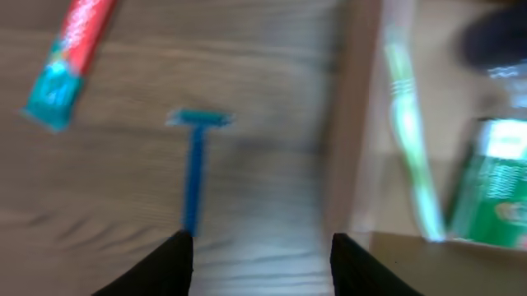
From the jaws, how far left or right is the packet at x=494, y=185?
Approximately 15.6 centimetres to the right.

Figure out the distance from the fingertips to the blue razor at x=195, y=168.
The gap is 14.3 centimetres.

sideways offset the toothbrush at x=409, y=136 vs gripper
Roughly 11.2 centimetres to the right.

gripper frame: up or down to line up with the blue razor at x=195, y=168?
Move down.

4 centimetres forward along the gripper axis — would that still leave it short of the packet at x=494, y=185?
Yes.

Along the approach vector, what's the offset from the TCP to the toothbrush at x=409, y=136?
11.7 centimetres more.

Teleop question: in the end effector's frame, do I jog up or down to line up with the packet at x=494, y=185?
Shift down.

